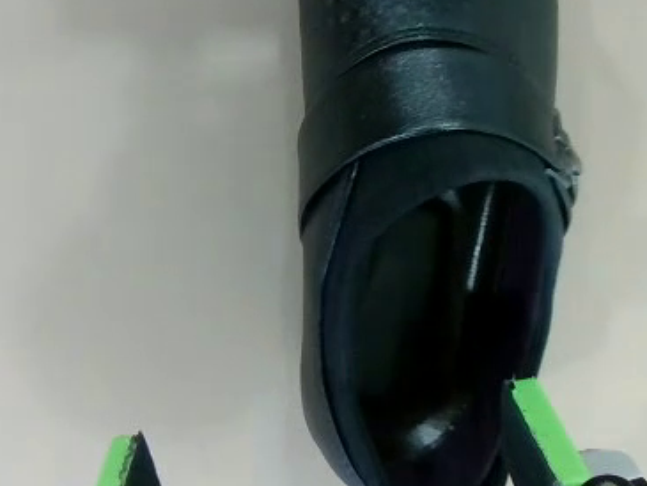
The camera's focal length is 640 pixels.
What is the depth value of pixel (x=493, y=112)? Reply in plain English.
It's about 14.4 cm away.
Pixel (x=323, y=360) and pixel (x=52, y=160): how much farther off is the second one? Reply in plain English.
I'd say 5.1 cm.
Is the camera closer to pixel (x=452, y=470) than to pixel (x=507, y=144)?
No.
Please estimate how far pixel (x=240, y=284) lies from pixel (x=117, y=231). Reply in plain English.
About 5.1 cm apart.
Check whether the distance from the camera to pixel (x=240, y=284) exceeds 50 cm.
No.
